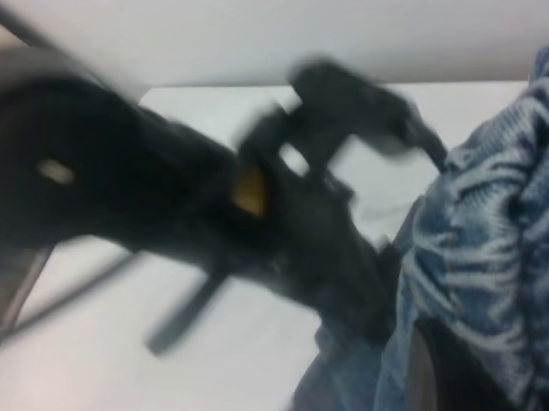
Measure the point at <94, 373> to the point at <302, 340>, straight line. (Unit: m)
0.28 metres
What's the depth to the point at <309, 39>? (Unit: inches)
21 inches
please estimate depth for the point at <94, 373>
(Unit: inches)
23 inches
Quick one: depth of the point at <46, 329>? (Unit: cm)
70 centimetres
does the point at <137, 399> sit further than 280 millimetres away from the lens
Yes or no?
Yes
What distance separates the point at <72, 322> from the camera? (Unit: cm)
67 centimetres
